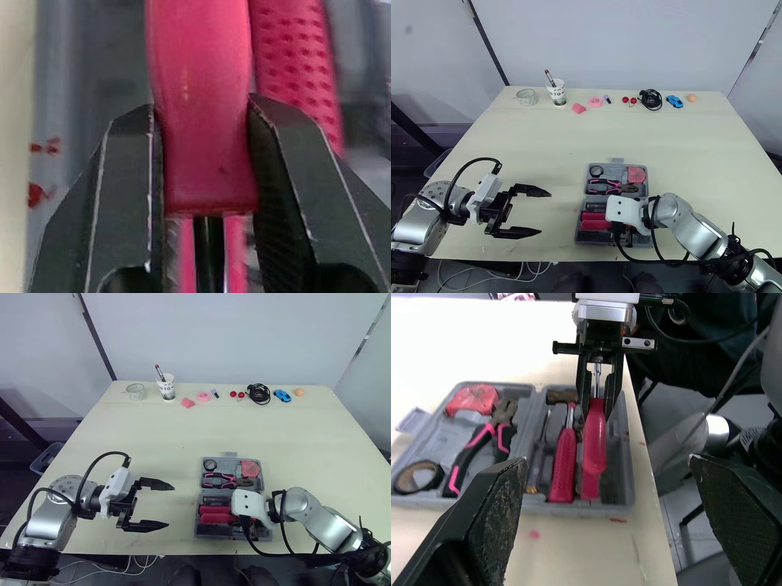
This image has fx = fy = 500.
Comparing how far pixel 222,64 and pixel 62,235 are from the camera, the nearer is pixel 62,235.
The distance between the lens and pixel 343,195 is 6.8 cm.
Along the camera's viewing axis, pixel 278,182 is 7.3 cm out.
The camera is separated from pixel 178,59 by 8.9 cm.
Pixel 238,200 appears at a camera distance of 8.3 cm.
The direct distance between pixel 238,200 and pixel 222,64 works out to 2.4 cm.
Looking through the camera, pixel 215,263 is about 8.6 cm away.
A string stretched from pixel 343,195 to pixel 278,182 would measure 0.9 cm.
